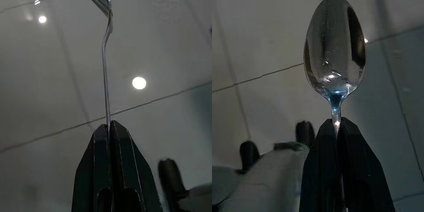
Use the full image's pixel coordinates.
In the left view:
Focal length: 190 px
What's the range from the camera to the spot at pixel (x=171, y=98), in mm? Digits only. 768
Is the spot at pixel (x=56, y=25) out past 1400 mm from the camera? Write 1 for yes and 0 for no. 0
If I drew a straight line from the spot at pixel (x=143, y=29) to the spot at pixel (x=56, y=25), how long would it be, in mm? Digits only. 388
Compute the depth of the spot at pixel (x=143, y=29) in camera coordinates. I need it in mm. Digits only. 841
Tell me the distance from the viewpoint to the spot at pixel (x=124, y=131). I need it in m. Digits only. 0.091
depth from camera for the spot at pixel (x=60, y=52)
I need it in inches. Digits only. 30.1
